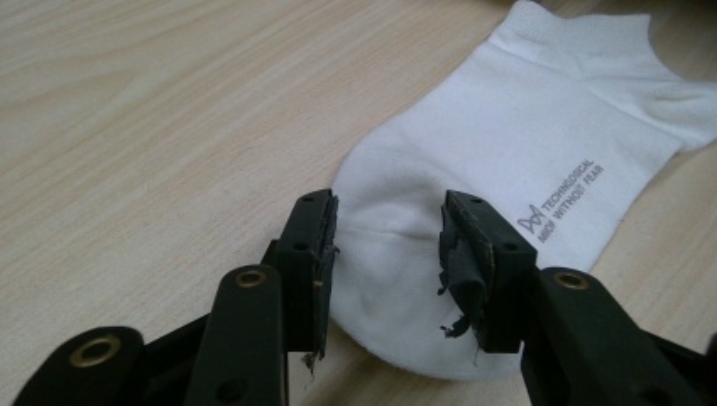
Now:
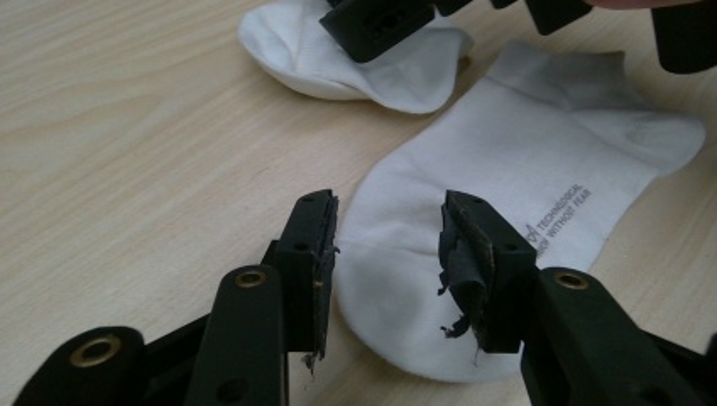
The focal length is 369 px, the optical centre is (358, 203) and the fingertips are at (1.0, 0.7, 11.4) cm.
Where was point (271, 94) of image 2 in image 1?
[254, 68]
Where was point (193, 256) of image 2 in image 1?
[167, 245]
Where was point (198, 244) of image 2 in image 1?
[173, 232]
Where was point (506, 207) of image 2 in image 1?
[508, 186]
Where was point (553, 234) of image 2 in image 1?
[560, 215]
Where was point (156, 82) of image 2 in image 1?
[129, 57]
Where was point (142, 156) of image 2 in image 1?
[113, 137]
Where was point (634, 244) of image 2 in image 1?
[658, 224]
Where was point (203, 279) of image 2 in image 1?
[178, 271]
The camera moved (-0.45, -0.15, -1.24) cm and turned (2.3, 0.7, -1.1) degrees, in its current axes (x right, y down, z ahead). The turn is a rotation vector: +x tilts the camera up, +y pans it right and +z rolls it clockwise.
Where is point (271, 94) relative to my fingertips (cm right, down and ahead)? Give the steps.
Same point in image 1: (254, 68)
Lens distortion: small
Without the rotation = (254, 68) rotated by (-2.3, -0.7, 1.1) degrees = (253, 82)
Shift in x = 253 - 271 = -18 px
Pixels from centre = 253 - 358 = -105 px
Depth = (focal length × move right - pixels from centre × move ahead) / shift = (369 × (-0.45) - (-105) × (-1.24)) / (-18) = (-166.05 - 130.2) / (-18) = -296.25 / (-18) = 16.5 cm
Right of the camera = (x - centre x) × depth / focal length = (271 - 358) × 16.5 / 369 = -3.9 cm
Down from the camera = (y - centre y) × depth / focal length = (94 - 203) × 16.5 / 369 = -4.9 cm
From the fingertips = (right, down, depth) - fingertips = (-3.9, -4.9, 16.5) - (1.0, 0.7, 11.4) = (-4.9, -5.6, 5.1) cm
Between the fingers? no
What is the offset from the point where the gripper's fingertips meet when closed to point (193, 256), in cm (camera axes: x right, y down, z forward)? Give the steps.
Same point in image 1: (167, 245)
Lens distortion: small
Without the rotation = (167, 245) rotated by (-2.3, -0.7, 1.1) degrees = (159, 257)
Shift in x = 159 - 193 = -34 px
Pixels from centre = 159 - 358 = -199 px
Depth = (focal length × move right - pixels from centre × move ahead) / shift = (369 × (-0.45) - (-199) × (-1.24)) / (-34) = (-166.05 - 246.76) / (-34) = -412.81 / (-34) = 12.1 cm
Right of the camera = (x - centre x) × depth / focal length = (193 - 358) × 12.1 / 369 = -5.4 cm
Down from the camera = (y - centre y) × depth / focal length = (256 - 203) × 12.1 / 369 = 1.7 cm
From the fingertips = (right, down, depth) - fingertips = (-5.4, 1.7, 12.1) - (1.0, 0.7, 11.4) = (-6.4, 1.0, 0.7) cm
Between the fingers? no
